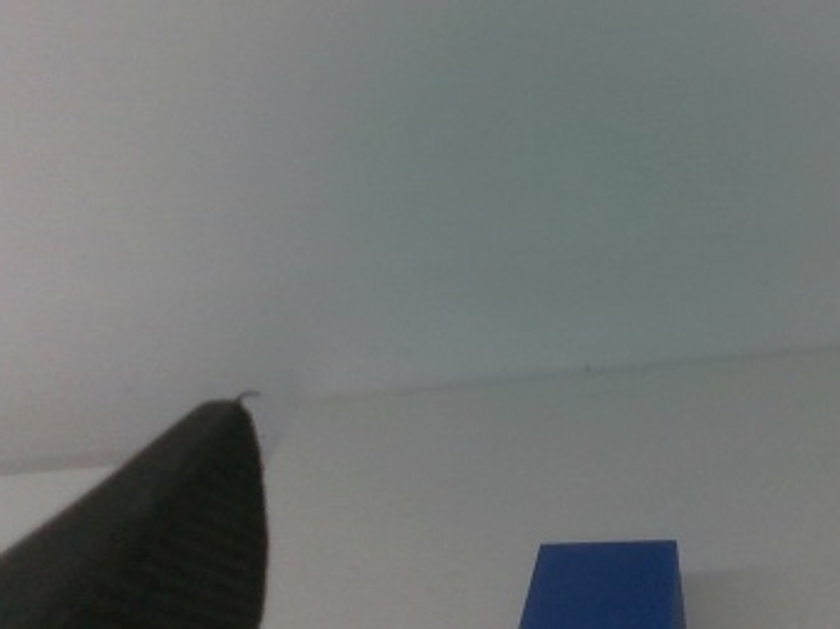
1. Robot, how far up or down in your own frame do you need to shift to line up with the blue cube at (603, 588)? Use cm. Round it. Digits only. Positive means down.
19
